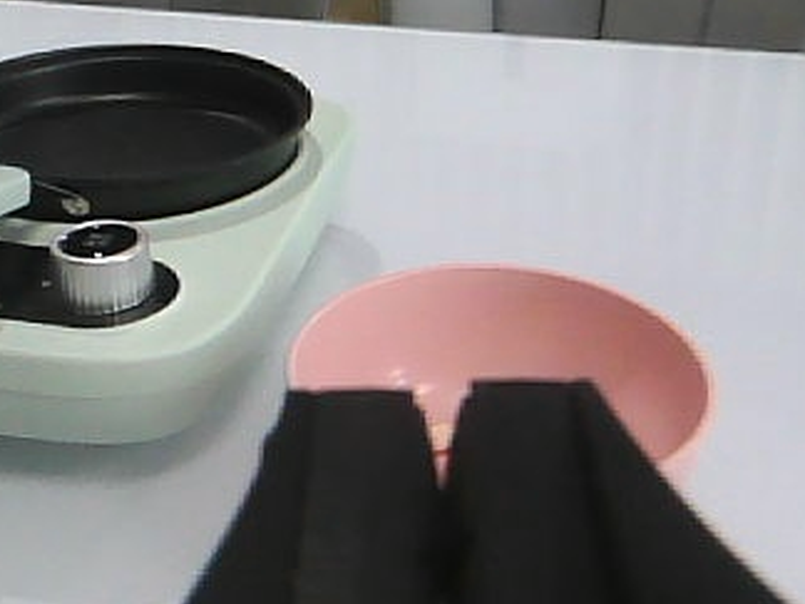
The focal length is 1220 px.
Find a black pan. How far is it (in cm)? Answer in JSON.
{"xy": [125, 132], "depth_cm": 55.8}
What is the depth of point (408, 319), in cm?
42.6
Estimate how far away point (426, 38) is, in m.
0.902
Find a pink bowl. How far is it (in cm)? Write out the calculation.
Position in the image: (428, 331)
Edge pixels: (292, 357), (704, 366)
Size in the image = √((704 − 292)² + (366 − 357)²) = 412 px
Physical size ≈ 13.1 cm
Distance from the camera = focal length × physical size / size in the image = 1220 × 13.1 / 412 = 38.8 cm
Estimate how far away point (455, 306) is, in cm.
43.2
